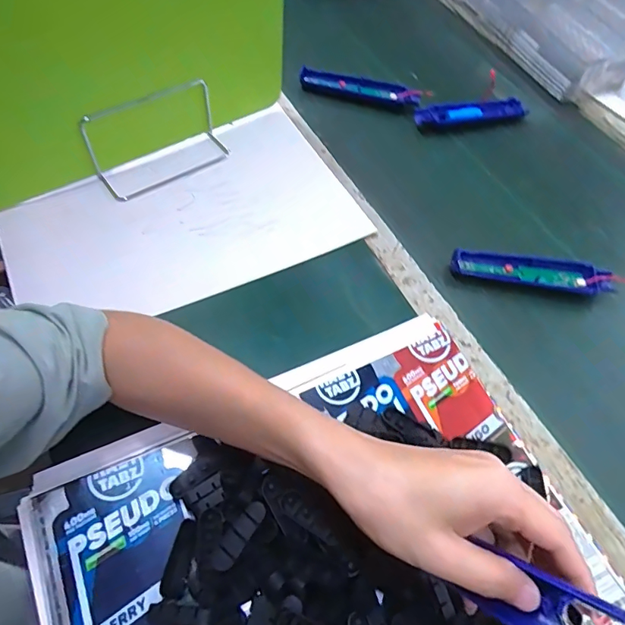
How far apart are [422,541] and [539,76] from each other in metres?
0.750

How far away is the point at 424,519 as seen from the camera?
24.1 cm

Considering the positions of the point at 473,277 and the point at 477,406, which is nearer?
the point at 477,406

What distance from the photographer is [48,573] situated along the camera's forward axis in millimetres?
311

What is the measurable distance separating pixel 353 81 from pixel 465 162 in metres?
0.203

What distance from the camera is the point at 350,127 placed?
68.2 cm

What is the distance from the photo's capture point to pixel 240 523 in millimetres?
313

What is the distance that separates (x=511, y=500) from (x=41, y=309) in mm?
319

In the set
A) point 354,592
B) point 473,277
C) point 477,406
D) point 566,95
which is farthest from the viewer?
point 566,95

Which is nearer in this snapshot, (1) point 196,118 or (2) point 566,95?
(1) point 196,118

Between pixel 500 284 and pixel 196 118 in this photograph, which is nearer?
pixel 500 284

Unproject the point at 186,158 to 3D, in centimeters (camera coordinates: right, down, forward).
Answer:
(-15.4, -18.7, 56.0)

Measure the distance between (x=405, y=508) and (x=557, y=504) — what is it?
20.3cm

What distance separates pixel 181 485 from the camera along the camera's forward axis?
1.138ft

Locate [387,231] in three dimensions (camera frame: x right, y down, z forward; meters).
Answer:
(0.086, -0.092, 0.522)

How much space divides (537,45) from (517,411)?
62.6cm

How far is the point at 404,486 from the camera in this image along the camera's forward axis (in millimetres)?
246

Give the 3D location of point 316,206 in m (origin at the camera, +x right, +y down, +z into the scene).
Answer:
(0.006, -0.157, 0.680)

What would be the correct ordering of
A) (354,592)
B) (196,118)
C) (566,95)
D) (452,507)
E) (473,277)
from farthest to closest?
(566,95) > (196,118) > (473,277) > (354,592) > (452,507)

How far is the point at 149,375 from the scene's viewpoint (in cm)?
31.5

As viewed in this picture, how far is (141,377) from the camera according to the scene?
31.7 cm

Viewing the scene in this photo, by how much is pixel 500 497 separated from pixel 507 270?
0.326 m

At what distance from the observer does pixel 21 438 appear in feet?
1.040
